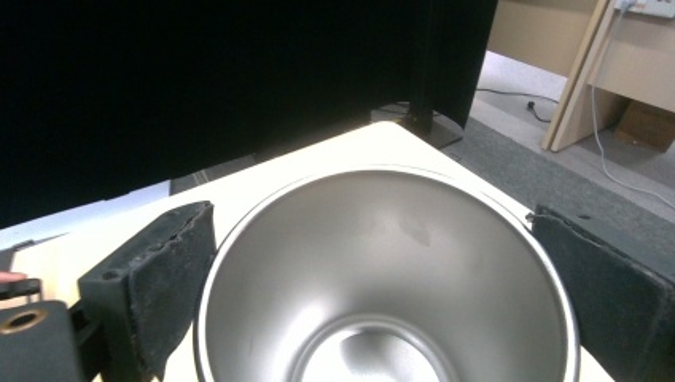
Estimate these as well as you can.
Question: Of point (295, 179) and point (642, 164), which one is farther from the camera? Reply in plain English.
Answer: Of point (642, 164) and point (295, 179), the one farther from the camera is point (642, 164).

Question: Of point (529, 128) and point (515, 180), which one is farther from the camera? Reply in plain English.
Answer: Of point (515, 180) and point (529, 128), the one farther from the camera is point (529, 128).

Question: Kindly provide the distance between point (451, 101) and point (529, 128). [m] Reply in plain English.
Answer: From point (451, 101) to point (529, 128) it is 0.54m.

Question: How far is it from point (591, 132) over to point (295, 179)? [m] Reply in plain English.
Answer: The real-world distance between point (591, 132) and point (295, 179) is approximately 1.68m.

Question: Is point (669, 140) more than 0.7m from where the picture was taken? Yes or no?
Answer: yes

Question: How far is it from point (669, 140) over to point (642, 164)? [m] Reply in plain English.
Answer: The estimated distance from point (642, 164) to point (669, 140) is 0.17m.

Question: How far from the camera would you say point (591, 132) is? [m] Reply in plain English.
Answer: The depth of point (591, 132) is 1.59m.

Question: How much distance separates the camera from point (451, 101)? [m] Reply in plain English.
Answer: From the viewpoint of this photo, point (451, 101) is 1.48m away.

